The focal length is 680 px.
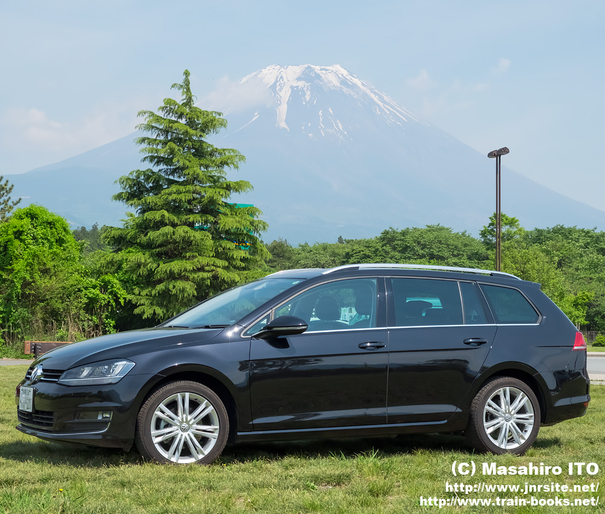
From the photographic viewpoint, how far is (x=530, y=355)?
659 cm

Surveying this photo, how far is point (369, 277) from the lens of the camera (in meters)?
6.42

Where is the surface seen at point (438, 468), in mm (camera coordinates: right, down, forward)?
(1103, 1714, 5531)

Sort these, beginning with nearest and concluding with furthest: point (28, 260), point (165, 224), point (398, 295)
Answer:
point (398, 295)
point (28, 260)
point (165, 224)

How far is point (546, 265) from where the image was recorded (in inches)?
2638

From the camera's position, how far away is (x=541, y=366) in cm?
661

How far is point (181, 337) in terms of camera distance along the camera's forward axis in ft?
18.9

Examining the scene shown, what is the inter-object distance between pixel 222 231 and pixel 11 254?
13.3m

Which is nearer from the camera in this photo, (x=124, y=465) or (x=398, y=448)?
(x=124, y=465)

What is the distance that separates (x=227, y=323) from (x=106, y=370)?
1114 millimetres

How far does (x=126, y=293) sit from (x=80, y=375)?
97.0 feet

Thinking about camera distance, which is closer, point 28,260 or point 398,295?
point 398,295

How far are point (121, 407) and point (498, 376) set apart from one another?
349cm

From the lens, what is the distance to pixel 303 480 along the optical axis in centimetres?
509

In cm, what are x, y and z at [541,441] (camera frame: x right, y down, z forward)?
(250, 193, 715)

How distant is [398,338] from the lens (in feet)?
20.2

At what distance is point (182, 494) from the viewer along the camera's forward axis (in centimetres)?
462

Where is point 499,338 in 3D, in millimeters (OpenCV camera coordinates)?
(1882, 778, 6539)

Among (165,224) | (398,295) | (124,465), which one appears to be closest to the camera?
(124,465)

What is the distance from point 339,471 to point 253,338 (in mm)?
1296

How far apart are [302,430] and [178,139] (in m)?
35.8

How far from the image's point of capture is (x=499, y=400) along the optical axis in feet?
21.2
